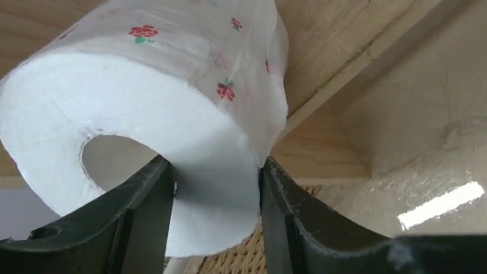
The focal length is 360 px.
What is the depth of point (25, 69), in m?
0.111
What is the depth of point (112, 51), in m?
0.106
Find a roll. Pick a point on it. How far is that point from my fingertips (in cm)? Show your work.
Where the fingertips would meet: at (216, 159), depth ~ 14.8 cm
Roll: at (170, 72), depth ~ 10.6 cm
Ahead = object depth - fingertip depth = 10.6 - 14.8 = -4.2 cm
Right of the fingertips ~ -1.1 cm
Down from the fingertips ~ -3.3 cm
Straight-line distance = sqrt(ahead**2 + right**2 + down**2) = sqrt((-4.2)**2 + (-1.1)**2 + (-3.3)**2) = 5.5 cm
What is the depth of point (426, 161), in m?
0.356
